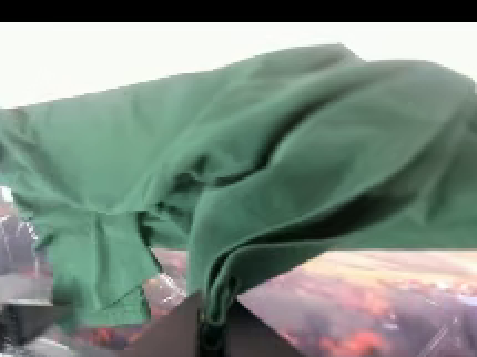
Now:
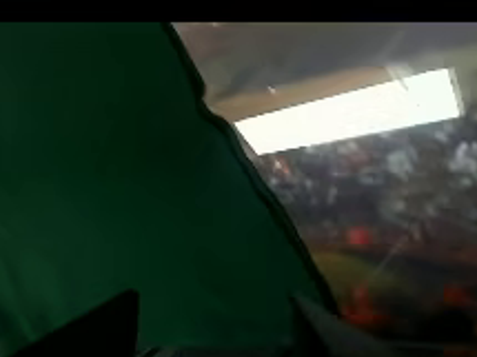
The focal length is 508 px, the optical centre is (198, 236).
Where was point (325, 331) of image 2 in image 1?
on the gripper
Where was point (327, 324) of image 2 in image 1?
on the gripper
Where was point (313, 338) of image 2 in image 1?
on the gripper
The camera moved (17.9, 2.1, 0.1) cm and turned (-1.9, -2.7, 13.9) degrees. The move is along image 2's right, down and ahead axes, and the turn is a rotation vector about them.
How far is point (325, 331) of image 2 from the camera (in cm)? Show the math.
Same point in image 1: it moves with the camera, so can't triangulate
Depth by eye ≈ 12.8 cm
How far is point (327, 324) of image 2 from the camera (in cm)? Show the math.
Same point in image 1: it moves with the camera, so can't triangulate
Depth by eye ≈ 13.1 cm
